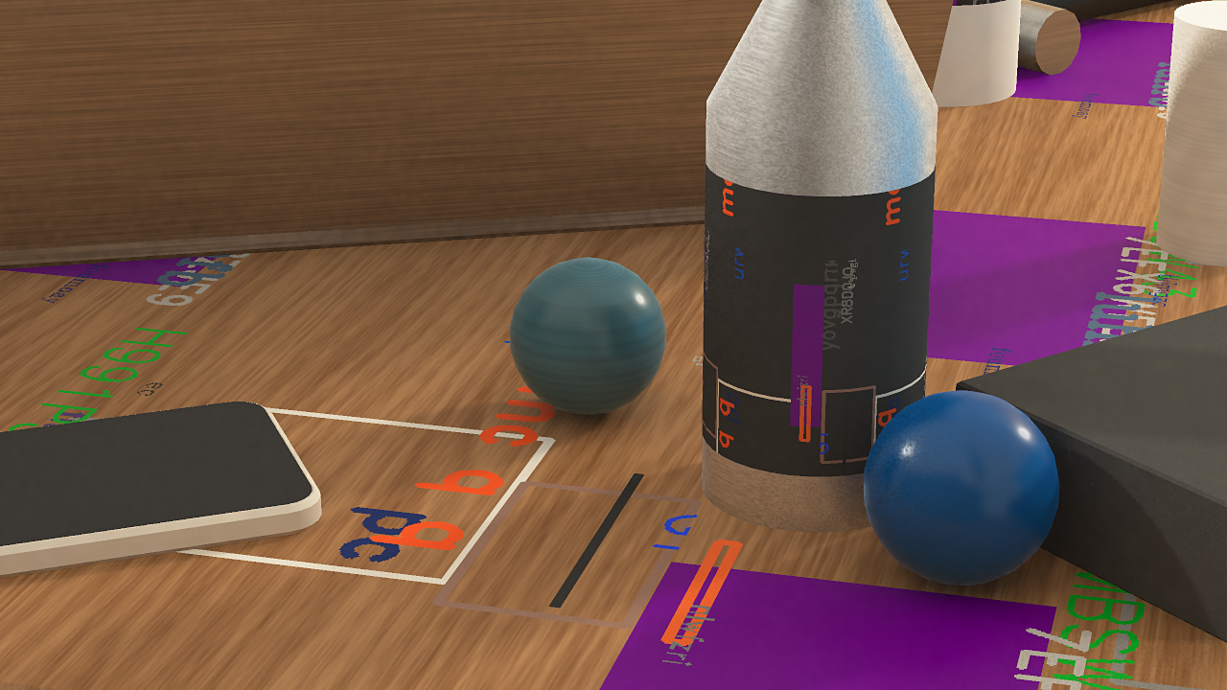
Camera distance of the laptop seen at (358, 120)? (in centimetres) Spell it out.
seventy-nine centimetres
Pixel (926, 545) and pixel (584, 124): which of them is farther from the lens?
pixel (584, 124)
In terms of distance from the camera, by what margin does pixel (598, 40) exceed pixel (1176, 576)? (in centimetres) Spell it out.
twenty centimetres
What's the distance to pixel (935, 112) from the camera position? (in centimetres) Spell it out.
sixty-one centimetres
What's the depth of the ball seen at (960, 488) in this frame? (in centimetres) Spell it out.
fifty-seven centimetres
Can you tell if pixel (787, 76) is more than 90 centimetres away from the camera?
no
